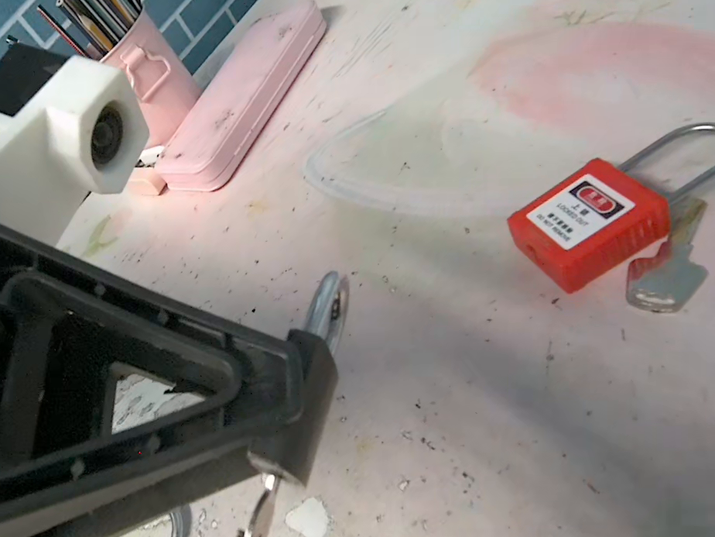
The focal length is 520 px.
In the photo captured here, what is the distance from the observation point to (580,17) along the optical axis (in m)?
0.368

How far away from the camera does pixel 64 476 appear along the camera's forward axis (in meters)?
0.091

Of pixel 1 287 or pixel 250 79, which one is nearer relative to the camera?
pixel 1 287

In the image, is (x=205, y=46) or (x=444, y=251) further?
(x=205, y=46)

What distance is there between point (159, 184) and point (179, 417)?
0.423 meters

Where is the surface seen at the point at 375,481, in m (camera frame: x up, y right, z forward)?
(-0.090, 0.006, 0.241)

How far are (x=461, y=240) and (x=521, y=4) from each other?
0.632 ft

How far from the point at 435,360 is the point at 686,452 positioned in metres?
0.094

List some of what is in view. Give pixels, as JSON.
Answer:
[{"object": "key", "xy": [266, 503]}]

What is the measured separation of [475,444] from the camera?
9.27 inches

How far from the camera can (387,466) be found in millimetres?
243

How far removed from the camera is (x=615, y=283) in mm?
256

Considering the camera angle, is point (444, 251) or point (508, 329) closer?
point (508, 329)

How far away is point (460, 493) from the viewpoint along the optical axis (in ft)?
0.742

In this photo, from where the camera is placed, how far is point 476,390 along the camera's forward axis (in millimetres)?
250

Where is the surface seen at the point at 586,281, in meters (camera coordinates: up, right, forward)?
(-0.006, 0.094, 0.259)

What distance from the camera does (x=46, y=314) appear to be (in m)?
0.110

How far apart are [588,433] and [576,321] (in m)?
0.047
